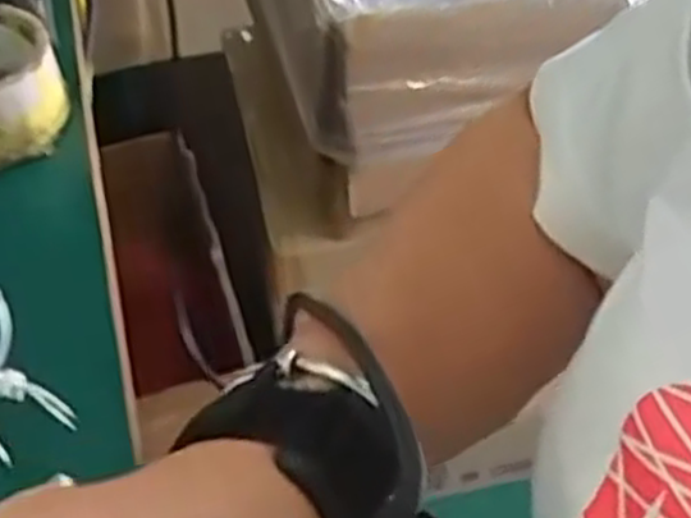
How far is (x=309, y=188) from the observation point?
84.8cm

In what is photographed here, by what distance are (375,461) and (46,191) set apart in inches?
11.18

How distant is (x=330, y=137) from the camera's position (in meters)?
0.760

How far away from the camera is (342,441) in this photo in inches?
9.76

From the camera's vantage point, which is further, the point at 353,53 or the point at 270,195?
the point at 270,195

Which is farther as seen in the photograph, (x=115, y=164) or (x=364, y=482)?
(x=115, y=164)

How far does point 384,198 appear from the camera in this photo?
786 mm

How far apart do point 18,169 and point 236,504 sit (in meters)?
0.285

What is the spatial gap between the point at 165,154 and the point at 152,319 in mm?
155

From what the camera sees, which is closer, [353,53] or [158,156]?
[353,53]

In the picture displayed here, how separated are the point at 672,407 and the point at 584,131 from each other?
11.7 centimetres

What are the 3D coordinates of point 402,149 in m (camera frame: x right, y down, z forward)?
(0.044, -0.085, 0.761)

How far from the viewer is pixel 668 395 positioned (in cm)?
21.7

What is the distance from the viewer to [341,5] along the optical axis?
68.1 cm

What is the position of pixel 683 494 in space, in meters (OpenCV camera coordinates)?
(0.070, 0.048, 0.206)

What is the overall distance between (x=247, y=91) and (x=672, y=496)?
82.6 centimetres

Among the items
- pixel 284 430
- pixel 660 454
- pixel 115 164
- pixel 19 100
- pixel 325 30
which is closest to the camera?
pixel 660 454

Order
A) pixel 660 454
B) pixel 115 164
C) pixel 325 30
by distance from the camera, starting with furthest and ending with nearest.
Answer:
pixel 115 164 → pixel 325 30 → pixel 660 454

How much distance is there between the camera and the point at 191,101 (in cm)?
111.3

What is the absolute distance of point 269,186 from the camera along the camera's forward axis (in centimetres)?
90.2

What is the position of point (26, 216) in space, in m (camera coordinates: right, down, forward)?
(-0.155, -0.021, 0.473)

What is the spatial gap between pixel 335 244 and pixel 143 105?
375mm

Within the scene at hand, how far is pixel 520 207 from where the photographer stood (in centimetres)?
32.9
